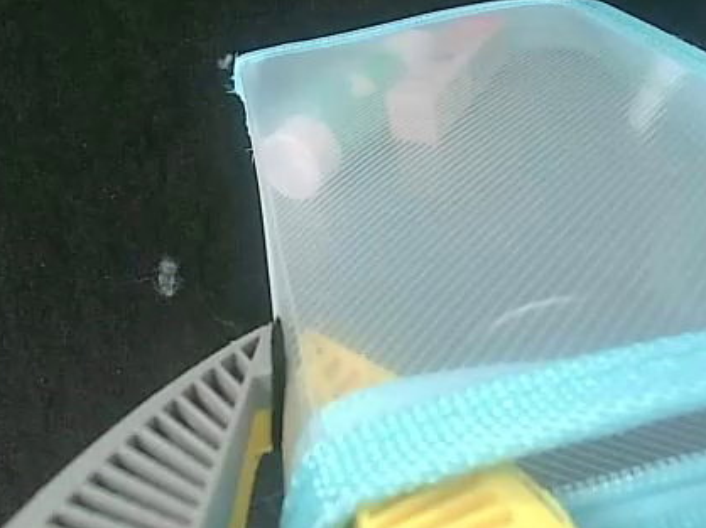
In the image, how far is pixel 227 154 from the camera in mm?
283

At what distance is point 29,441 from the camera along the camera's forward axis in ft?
0.96

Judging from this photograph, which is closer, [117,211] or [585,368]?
[585,368]

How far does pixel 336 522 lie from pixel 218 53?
22.7 centimetres

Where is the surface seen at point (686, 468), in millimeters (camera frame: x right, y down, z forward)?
(45, 28, 105)

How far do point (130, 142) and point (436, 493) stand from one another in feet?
0.75

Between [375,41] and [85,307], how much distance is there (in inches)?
5.71

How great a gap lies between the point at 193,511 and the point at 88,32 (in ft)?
0.77

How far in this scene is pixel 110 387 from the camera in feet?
0.95

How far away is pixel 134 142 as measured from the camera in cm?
28.3

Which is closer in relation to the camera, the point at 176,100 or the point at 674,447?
the point at 674,447

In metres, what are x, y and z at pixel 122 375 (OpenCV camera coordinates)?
(-0.086, 0.041, 0.289)

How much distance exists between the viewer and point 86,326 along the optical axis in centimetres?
28.8

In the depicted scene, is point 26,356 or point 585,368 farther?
point 26,356

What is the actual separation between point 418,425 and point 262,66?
204 mm

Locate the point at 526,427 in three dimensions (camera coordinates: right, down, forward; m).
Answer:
(0.020, 0.019, 0.089)

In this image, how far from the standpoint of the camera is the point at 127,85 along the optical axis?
0.28m

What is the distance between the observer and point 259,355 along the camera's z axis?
0.407ft

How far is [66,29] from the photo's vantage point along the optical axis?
0.921ft

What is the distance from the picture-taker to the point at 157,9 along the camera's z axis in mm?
280
